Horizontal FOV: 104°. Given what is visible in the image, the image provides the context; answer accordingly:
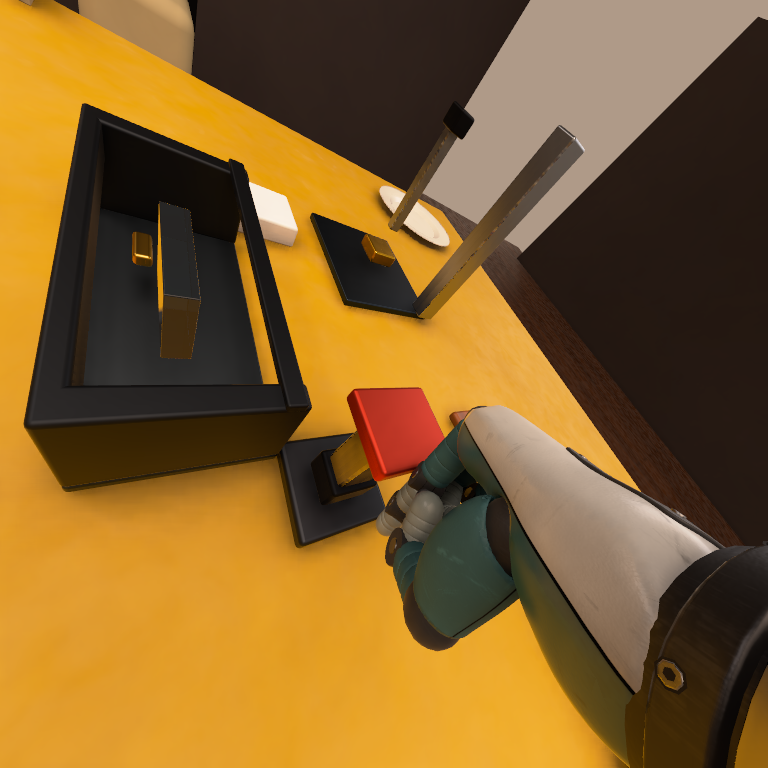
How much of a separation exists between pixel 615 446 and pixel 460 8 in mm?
3860

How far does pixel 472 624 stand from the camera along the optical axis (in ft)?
0.299

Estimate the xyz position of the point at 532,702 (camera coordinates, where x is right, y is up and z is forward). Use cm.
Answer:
(12.3, -26.4, 24.6)

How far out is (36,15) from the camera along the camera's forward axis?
0.400 m

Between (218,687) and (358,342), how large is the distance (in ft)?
1.038

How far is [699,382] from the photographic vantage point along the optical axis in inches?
136.39

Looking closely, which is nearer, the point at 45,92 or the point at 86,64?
the point at 45,92

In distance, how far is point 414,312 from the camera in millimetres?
482

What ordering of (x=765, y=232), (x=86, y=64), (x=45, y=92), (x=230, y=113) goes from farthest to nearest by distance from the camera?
(x=765, y=232) > (x=230, y=113) > (x=86, y=64) > (x=45, y=92)

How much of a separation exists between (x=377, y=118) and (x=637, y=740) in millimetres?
3650

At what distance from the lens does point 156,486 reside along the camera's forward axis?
193 millimetres

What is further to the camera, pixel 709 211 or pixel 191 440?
pixel 709 211

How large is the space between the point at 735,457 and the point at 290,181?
5.002m

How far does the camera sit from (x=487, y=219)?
38.0cm

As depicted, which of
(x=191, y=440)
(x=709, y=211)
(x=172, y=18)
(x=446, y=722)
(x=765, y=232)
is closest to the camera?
(x=191, y=440)

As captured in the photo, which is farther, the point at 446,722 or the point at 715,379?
the point at 715,379

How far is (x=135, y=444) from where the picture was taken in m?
0.150

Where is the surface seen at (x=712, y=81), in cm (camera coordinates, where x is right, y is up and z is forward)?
(373.0, 343.5, 336.7)

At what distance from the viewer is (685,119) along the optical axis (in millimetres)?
3537

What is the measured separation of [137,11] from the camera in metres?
1.137

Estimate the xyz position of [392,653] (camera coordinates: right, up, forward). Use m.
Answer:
(0.006, -0.193, 0.212)

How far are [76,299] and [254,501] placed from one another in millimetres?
158

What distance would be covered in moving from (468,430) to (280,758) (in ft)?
0.669
